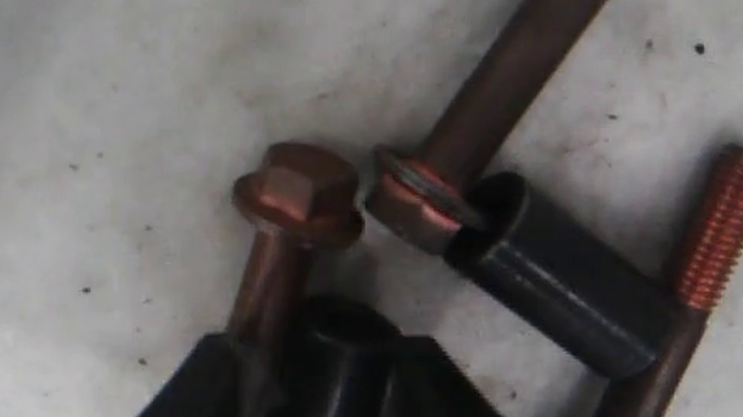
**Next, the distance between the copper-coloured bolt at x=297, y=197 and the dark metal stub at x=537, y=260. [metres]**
0.038 metres

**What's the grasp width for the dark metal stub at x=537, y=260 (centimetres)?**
1.7 centimetres

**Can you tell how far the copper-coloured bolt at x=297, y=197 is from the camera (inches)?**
4.2 inches

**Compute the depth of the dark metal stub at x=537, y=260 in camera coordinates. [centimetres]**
11.5 centimetres

